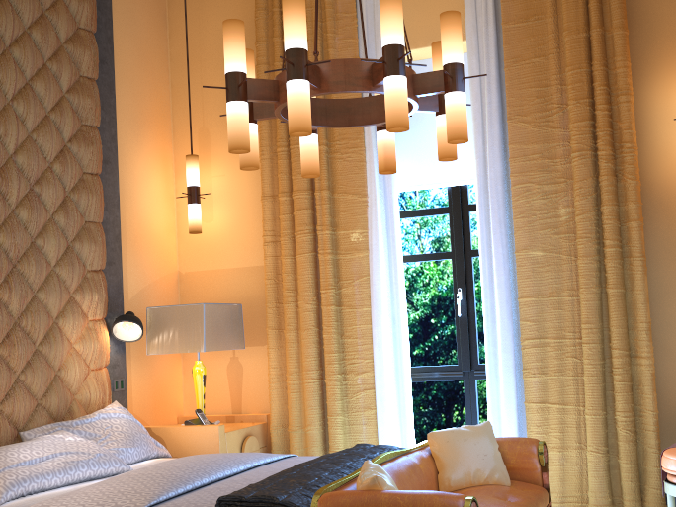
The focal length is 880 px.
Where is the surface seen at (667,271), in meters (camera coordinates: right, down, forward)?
(1.91, 0.10, 4.98)

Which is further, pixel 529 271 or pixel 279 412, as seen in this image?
pixel 279 412

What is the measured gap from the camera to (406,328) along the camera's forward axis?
553cm

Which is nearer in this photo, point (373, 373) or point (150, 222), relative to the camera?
point (373, 373)

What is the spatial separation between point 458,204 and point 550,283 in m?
0.94

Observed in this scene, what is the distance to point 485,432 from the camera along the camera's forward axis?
4362mm

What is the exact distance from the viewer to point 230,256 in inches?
241

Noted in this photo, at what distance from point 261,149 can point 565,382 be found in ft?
8.10

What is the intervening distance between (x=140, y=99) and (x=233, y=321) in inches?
65.4

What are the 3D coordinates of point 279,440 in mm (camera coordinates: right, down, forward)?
(-380, 1213, 5684)

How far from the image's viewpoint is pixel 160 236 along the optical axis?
6125mm

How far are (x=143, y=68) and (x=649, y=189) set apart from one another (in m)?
3.44

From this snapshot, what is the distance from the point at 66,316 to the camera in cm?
505

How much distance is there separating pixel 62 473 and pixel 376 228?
2368 mm

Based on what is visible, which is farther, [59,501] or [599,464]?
[599,464]

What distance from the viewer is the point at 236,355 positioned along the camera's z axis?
6.06m

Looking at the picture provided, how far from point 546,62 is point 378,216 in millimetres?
1383

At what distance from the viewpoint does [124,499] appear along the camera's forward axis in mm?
3641

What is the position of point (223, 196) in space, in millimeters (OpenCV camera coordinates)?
(-791, -397, 6175)

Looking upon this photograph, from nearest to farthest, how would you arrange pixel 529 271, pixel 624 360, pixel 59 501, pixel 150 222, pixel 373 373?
1. pixel 59 501
2. pixel 624 360
3. pixel 529 271
4. pixel 373 373
5. pixel 150 222

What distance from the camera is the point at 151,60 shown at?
6221 mm

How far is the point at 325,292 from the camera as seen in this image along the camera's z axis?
5.60m

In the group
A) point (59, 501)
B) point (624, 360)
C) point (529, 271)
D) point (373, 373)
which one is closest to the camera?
point (59, 501)
